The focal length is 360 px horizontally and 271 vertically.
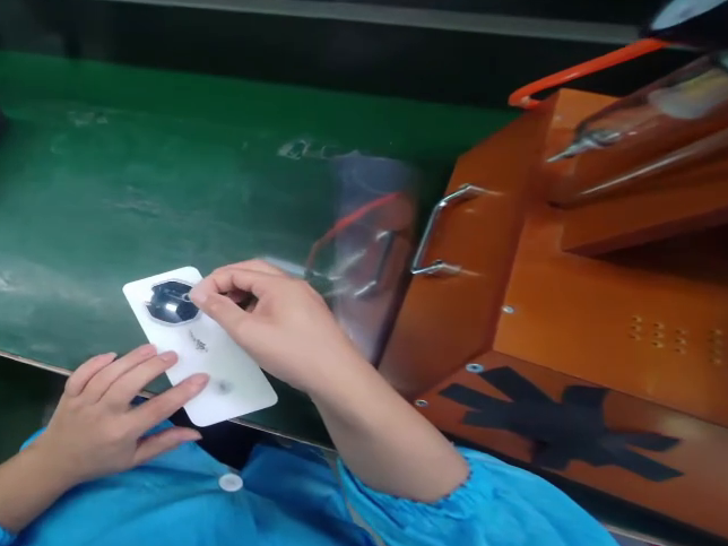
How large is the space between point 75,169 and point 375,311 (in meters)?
0.358

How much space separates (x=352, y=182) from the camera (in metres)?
0.451

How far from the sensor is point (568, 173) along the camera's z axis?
0.380m

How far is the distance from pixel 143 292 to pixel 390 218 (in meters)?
0.323

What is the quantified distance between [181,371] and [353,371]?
13.2cm

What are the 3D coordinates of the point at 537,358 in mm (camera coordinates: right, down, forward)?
(81, 63, 301)

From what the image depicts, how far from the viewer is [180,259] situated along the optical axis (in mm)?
325

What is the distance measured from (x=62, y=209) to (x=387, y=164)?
354 millimetres

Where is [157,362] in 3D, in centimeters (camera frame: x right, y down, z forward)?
(-13.8, 9.8, 26.7)

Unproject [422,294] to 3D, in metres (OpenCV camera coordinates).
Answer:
(0.041, 0.022, 0.378)

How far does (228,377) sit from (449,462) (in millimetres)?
138

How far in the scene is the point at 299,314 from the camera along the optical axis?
0.815ft

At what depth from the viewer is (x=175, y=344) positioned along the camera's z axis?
0.293 m

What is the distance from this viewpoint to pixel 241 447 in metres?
0.390

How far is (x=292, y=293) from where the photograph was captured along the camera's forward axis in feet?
0.846

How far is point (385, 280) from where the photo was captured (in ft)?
1.438

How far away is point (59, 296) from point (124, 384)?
11.6cm

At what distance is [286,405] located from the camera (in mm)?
321
